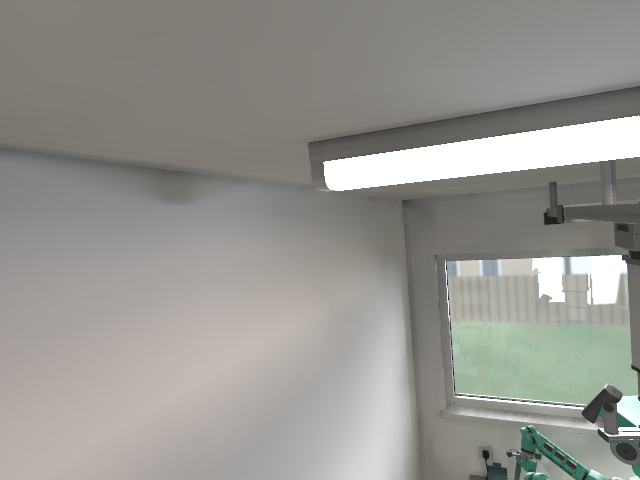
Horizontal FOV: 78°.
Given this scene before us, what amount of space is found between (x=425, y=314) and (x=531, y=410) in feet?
2.672

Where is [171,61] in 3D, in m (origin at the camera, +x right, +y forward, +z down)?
(-0.097, 0.259, -0.116)

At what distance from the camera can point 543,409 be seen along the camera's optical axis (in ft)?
7.594

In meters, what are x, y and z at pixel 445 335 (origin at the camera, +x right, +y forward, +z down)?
(0.794, 2.506, 0.604)

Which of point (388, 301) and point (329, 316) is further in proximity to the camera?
point (388, 301)

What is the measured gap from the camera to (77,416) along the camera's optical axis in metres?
0.506

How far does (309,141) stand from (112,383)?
1.423 feet

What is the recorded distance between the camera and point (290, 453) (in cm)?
100.3

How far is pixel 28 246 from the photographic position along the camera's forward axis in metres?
0.464

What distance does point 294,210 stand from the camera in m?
1.102

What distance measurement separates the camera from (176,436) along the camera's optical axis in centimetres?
65.7

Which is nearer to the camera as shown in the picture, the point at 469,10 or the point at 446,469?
the point at 469,10

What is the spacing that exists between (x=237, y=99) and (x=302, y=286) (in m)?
0.818

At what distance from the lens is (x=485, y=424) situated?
236.6cm

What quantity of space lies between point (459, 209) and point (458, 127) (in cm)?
199.3

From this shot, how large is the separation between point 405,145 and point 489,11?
264 millimetres

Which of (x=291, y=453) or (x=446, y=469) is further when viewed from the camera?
(x=446, y=469)

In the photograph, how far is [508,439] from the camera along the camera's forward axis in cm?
232.1

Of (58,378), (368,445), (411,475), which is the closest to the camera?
(58,378)

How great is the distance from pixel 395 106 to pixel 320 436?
1056 mm

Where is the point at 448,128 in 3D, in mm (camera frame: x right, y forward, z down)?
(152, 469, -132)

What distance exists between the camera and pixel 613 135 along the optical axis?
1.340ft

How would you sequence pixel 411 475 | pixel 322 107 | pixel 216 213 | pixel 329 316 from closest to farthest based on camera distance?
1. pixel 322 107
2. pixel 216 213
3. pixel 329 316
4. pixel 411 475
